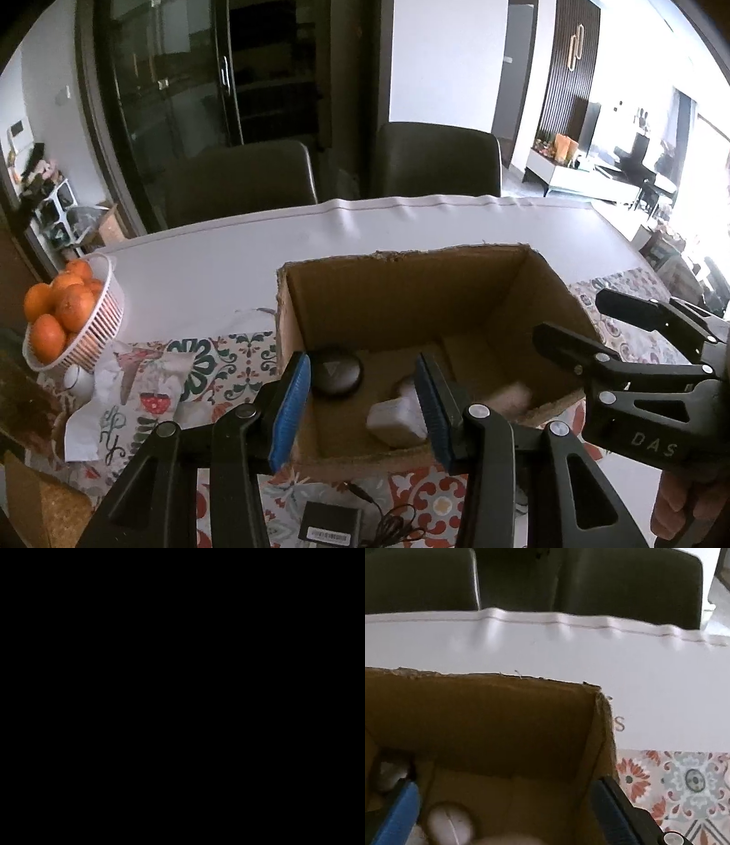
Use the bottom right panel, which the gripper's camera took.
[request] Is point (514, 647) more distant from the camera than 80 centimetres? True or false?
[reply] false
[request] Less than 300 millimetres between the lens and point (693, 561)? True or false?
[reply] false
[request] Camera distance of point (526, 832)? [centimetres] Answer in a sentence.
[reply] Point (526, 832) has a depth from the camera of 26.2 centimetres.
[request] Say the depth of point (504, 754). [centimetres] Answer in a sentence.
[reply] Point (504, 754) has a depth from the camera of 26.4 centimetres.
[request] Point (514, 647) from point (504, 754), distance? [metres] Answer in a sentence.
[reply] From point (514, 647) to point (504, 754) it is 0.250 metres.
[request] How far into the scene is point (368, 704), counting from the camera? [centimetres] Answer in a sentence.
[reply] Relative to the camera, point (368, 704) sits at a depth of 22.9 centimetres.
